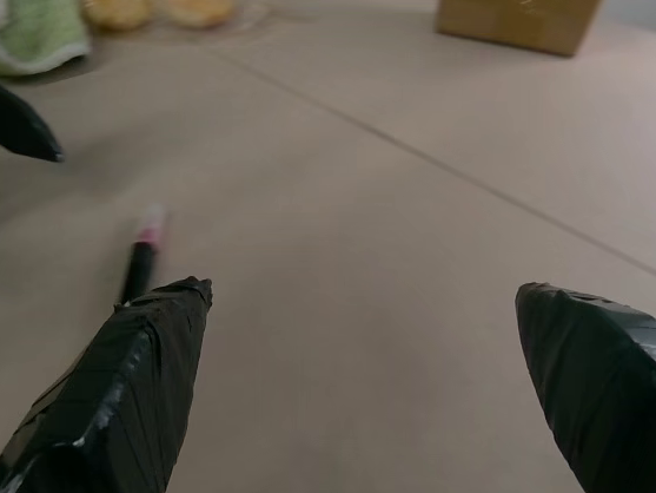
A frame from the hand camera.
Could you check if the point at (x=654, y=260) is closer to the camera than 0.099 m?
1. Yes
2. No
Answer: 2. No
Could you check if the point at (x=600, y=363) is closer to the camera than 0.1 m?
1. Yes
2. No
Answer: 1. Yes
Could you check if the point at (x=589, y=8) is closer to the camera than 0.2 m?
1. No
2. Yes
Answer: 1. No
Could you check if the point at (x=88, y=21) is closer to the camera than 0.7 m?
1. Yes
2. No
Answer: 1. Yes
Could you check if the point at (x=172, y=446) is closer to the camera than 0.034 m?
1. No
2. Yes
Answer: 1. No
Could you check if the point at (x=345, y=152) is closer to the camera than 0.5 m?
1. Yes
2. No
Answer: 1. Yes
